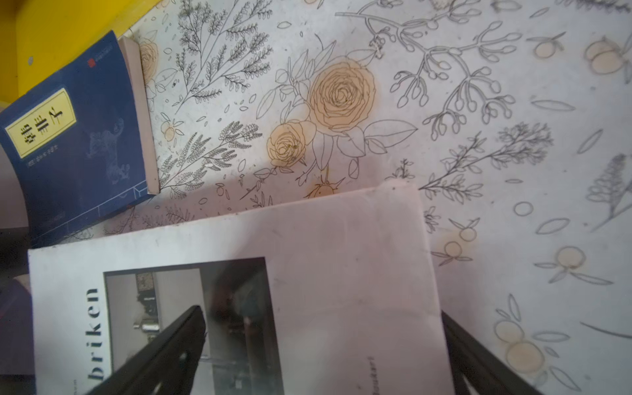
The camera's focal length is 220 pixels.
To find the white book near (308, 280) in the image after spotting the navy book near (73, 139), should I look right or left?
right
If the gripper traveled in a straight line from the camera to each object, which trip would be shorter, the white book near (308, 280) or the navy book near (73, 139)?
the white book
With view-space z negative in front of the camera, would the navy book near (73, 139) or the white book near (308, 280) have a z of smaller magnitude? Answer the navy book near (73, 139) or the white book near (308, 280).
the white book
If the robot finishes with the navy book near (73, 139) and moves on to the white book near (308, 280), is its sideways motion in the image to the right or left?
right
